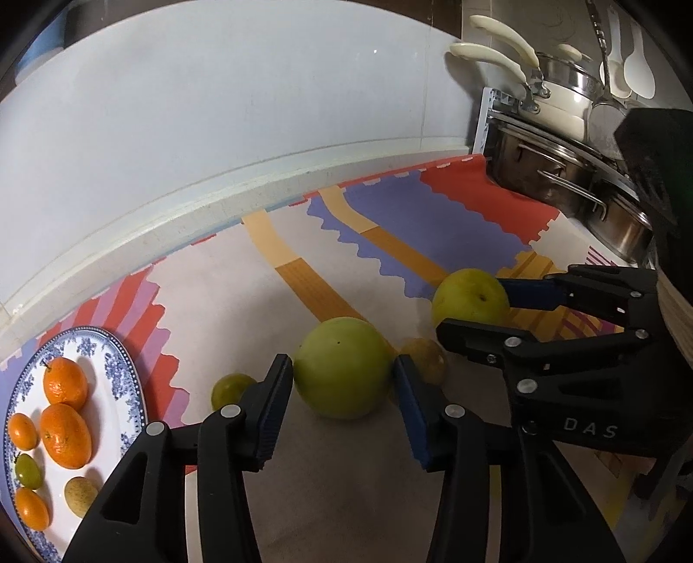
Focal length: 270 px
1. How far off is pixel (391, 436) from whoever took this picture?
It's about 11.8 cm away.
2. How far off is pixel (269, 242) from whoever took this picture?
It's about 23.0 cm away.
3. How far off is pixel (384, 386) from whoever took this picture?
It's about 10.5 cm away.
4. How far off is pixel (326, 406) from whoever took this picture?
It's about 10.1 cm away.
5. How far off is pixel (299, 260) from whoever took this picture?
It's about 21.7 cm away.
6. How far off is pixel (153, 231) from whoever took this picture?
It's about 19.0 cm away.
